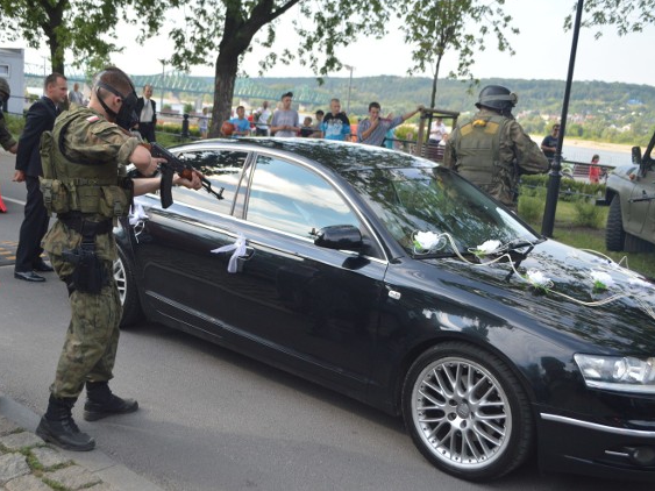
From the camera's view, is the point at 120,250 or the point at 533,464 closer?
the point at 533,464

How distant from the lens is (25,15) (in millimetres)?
23064

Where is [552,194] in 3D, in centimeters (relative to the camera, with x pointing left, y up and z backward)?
(-300, 68, -998)

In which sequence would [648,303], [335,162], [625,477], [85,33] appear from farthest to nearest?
[85,33], [335,162], [648,303], [625,477]

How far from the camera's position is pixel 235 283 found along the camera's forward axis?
15.3 ft

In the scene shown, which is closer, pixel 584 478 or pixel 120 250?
pixel 584 478

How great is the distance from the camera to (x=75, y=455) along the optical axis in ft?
11.9

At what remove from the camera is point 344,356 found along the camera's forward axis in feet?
13.6

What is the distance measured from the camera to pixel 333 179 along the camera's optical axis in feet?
14.8

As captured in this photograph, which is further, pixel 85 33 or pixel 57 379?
pixel 85 33

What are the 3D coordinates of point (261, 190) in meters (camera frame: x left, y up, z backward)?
(0.43, 0.36, -4.84)

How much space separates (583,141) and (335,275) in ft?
150

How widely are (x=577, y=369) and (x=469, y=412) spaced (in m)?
0.60

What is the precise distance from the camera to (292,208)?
4638 millimetres

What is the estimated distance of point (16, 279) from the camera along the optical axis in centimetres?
702

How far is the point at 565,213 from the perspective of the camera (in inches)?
527

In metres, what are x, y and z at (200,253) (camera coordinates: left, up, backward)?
(0.84, -0.05, -4.90)

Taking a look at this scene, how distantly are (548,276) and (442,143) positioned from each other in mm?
16911

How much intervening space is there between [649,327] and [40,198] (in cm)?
546

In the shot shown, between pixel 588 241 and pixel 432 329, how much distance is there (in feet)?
26.3

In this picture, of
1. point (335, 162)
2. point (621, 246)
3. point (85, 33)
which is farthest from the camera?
point (85, 33)

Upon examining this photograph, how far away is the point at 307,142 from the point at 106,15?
49.8ft

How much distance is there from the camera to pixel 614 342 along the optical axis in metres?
3.45
